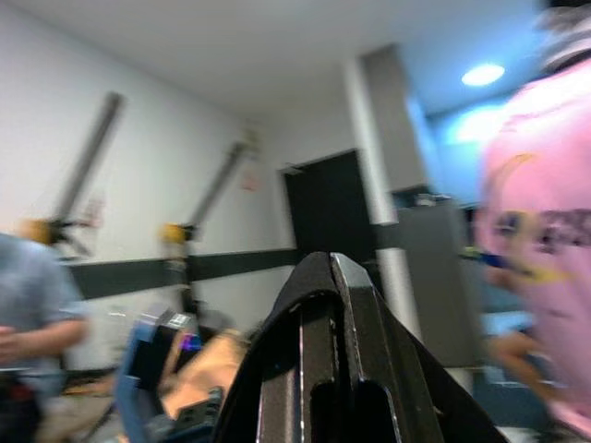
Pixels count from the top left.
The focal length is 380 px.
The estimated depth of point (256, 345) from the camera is 6.8 centimeters.
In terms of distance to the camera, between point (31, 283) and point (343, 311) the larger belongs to point (31, 283).
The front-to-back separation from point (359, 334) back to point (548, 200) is 52.5 centimeters.
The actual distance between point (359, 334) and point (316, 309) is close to 1.0 centimeters.
